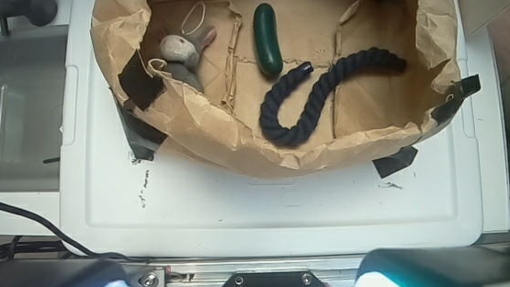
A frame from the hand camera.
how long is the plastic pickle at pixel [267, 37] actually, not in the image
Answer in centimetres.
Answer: 7.4 cm
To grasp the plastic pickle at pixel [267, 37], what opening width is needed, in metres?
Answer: 0.021 m
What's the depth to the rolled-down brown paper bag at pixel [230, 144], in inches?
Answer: 6.6 in
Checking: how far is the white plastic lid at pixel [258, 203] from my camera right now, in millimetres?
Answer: 284 mm
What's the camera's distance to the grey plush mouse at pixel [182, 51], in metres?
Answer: 0.256 m
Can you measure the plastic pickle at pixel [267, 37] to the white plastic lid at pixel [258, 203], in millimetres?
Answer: 155 mm
